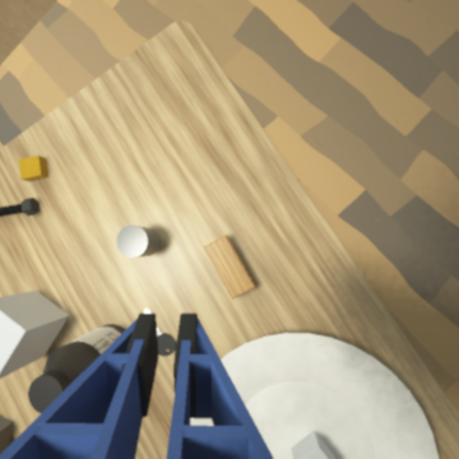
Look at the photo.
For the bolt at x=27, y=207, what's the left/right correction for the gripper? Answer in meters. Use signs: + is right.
-0.199
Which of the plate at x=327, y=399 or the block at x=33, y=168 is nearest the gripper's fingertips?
plate
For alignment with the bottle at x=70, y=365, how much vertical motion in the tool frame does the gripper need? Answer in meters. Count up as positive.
-0.134
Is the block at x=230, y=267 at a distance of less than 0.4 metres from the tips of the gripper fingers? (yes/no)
Yes.
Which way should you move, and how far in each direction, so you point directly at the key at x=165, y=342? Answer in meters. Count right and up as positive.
(-0.033, -0.175)
